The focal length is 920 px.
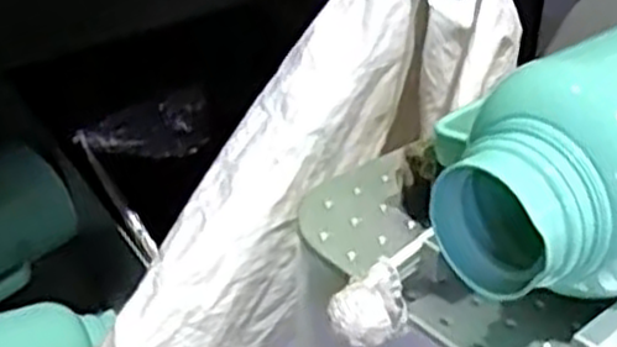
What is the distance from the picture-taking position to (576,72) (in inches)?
18.25

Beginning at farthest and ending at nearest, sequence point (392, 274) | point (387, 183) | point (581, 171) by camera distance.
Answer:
point (387, 183) > point (392, 274) > point (581, 171)

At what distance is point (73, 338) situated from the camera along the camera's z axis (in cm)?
94.6

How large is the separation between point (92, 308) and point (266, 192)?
28.2cm

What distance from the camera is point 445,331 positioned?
1.591 feet

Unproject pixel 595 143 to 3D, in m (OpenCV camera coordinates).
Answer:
(0.141, -0.014, 0.442)

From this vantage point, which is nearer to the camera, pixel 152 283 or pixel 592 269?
pixel 592 269

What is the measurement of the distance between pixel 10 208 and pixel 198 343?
0.302 metres

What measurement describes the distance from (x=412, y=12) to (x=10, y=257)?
478 millimetres

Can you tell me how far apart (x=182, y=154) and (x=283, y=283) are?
0.711 ft

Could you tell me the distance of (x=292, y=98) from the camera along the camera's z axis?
824 mm

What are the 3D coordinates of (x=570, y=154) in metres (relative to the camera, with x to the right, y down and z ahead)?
(0.128, -0.009, 0.439)

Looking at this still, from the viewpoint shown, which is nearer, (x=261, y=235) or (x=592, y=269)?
(x=592, y=269)

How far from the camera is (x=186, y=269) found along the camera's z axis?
77.2 centimetres

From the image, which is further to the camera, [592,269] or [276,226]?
[276,226]

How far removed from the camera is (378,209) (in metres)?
0.588

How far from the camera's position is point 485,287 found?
17.95 inches

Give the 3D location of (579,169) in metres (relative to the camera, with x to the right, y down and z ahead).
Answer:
(0.132, -0.002, 0.439)

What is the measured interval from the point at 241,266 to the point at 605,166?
0.408 metres

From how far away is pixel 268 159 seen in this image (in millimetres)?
809

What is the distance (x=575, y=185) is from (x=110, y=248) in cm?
66.5

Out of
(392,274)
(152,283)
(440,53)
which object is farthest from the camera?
(440,53)

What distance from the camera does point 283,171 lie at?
0.806 metres
